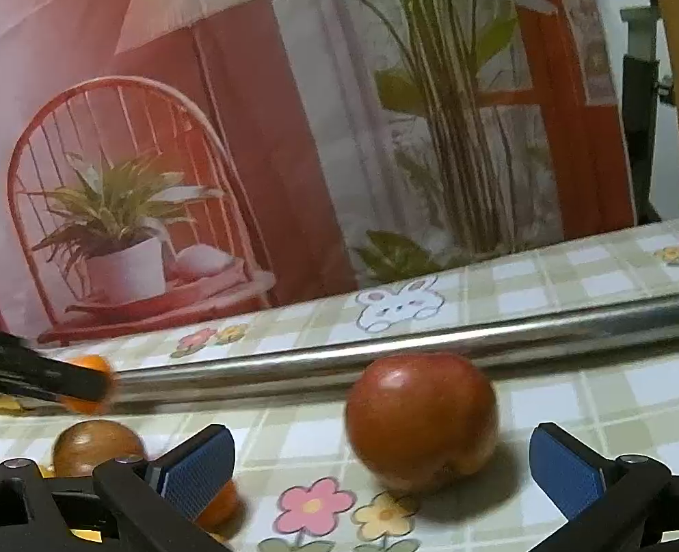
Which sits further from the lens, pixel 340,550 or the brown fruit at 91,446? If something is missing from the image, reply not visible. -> The brown fruit at 91,446.
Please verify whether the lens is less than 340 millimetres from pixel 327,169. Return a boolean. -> False
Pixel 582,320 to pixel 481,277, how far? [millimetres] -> Approximately 161 millimetres.
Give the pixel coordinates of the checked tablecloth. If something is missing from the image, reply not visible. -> 645,414
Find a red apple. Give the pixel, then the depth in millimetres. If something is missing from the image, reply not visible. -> 421,421, 203 millimetres
